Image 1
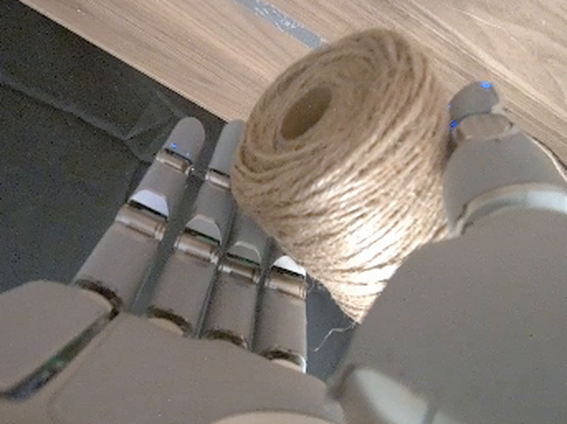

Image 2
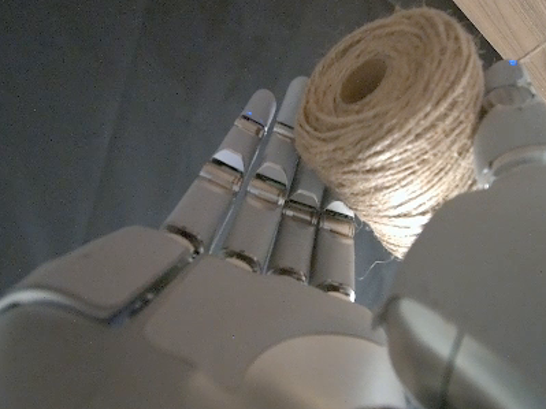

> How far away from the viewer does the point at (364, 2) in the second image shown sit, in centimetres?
around 47.1 centimetres
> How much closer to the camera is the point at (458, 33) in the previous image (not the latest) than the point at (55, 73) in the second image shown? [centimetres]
20.7 centimetres
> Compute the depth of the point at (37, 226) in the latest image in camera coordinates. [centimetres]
around 53.5 centimetres
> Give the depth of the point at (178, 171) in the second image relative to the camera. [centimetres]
around 52.6 centimetres
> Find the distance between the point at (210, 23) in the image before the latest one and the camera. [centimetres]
around 36.0 centimetres
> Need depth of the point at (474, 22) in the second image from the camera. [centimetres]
around 51.6 centimetres
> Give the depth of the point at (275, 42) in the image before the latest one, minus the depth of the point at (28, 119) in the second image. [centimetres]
-13.8 centimetres
